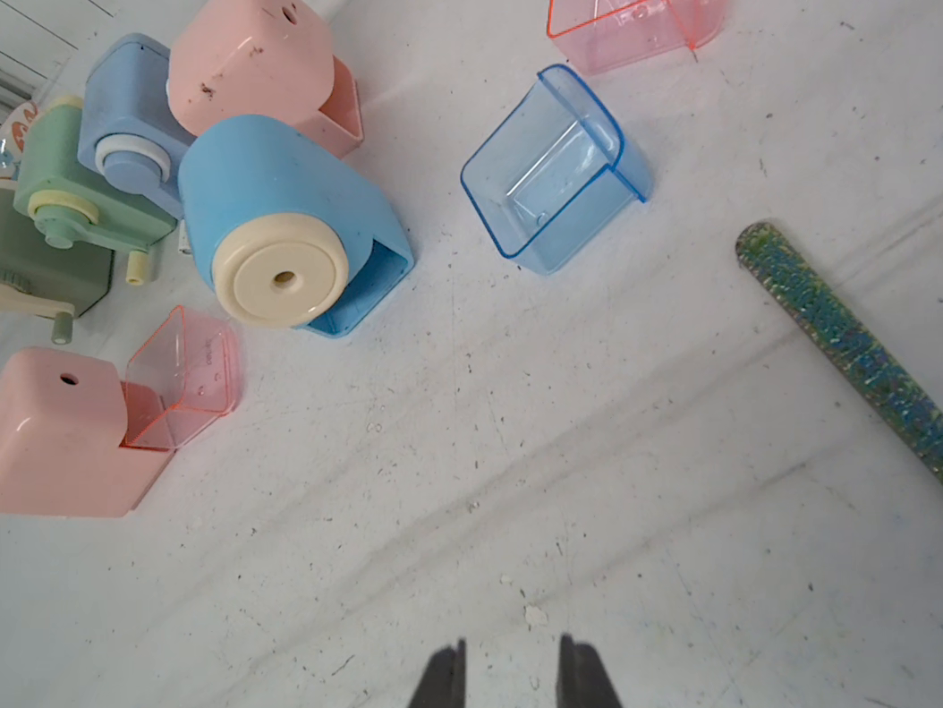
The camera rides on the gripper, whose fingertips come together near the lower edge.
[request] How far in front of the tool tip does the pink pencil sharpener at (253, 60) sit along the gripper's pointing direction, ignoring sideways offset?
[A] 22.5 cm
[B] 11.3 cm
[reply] A
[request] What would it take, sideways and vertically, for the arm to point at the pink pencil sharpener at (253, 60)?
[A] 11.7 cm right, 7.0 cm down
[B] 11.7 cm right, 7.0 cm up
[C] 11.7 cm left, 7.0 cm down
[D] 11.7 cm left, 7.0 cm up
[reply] D
